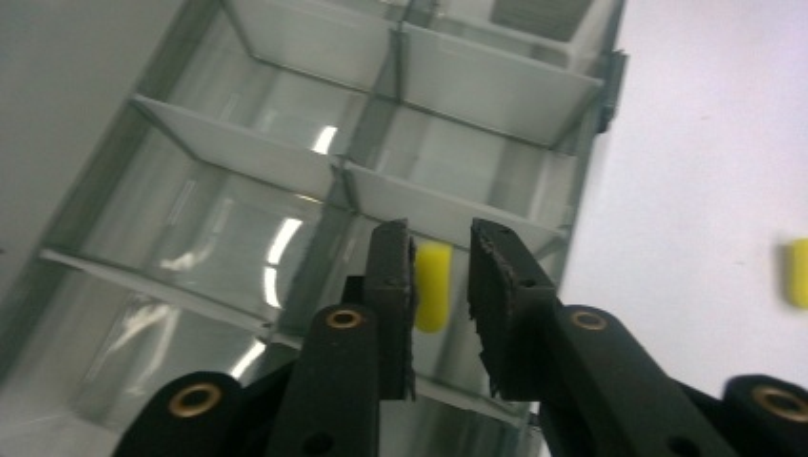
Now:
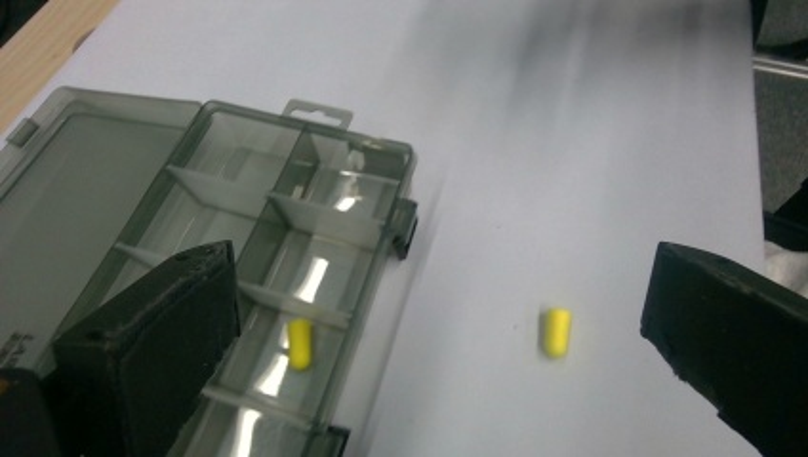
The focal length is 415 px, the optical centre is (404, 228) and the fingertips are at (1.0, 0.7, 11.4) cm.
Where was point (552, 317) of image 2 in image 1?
[801, 254]
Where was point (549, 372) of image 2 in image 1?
[794, 326]
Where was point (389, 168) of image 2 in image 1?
[559, 15]
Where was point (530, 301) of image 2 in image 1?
[759, 228]
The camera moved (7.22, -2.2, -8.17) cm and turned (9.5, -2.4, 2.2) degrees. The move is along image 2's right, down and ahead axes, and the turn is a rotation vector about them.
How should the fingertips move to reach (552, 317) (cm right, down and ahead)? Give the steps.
Same point in image 1: (801, 254)
Lens distortion: small
With the camera's turn undone = (801, 254) rotated by (-9.5, 2.4, -2.2) degrees = (847, 310)
Disparity in x = 847 - 552 = 295 px
Pixels from centre = 847 - 404 = 443 px
Depth = (focal length * move right - pixels from centre * move ahead) / disparity = (415 * 7.22 - 443 * (-8.17)) / 295 = (2996.3 - (-3619.31)) / 295 = 6615.61 / 295 = 22.4 cm
Right of the camera = (x - centre x) * depth / focal length = (552 - 404) * 22.4 / 415 = 8.0 cm
Down from the camera = (y - centre y) * depth / focal length = (317 - 228) * 22.4 / 415 = 4.8 cm
Offset = (right, down, depth) - fingertips = (8.0, 4.8, 22.4) - (1.0, 0.7, 11.4) = (7.0, 4.1, 11.0) cm
Would the fingertips close on that exact spot? no
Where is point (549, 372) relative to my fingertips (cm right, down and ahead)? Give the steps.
Same point in image 1: (794, 326)
Lens distortion: small
With the camera's turn undone = (794, 326) rotated by (-9.5, 2.4, -2.2) degrees = (856, 391)
Disparity in x = 856 - 549 = 307 px
Pixels from centre = 856 - 404 = 452 px
Depth = (focal length * move right - pixels from centre * move ahead) / disparity = (415 * 7.22 - 452 * (-8.17)) / 307 = (2996.3 - (-3692.84)) / 307 = 6689.14 / 307 = 21.8 cm
Right of the camera = (x - centre x) * depth / focal length = (549 - 404) * 21.8 / 415 = 7.6 cm
Down from the camera = (y - centre y) * depth / focal length = (372 - 228) * 21.8 / 415 = 7.6 cm
Offset = (right, down, depth) - fingertips = (7.6, 7.6, 21.8) - (1.0, 0.7, 11.4) = (6.6, 6.9, 10.4) cm
Would the fingertips close on that exact spot? no
